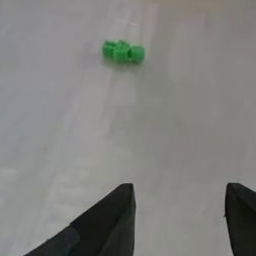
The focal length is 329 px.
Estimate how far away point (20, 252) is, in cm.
15.8
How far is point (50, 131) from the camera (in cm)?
20.9
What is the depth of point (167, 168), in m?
0.206
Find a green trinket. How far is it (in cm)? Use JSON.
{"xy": [123, 53], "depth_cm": 26.0}
